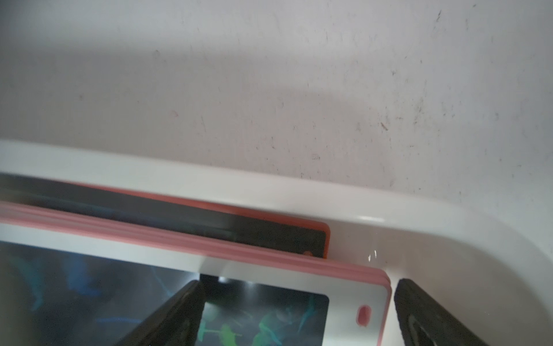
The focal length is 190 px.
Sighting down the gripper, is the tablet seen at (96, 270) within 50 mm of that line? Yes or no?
no
